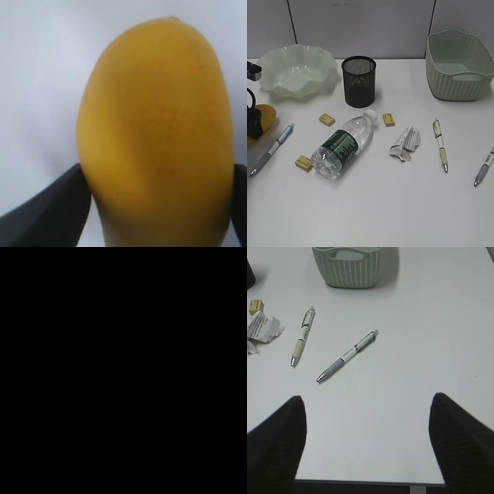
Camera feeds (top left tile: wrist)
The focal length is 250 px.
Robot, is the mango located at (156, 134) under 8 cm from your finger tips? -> yes
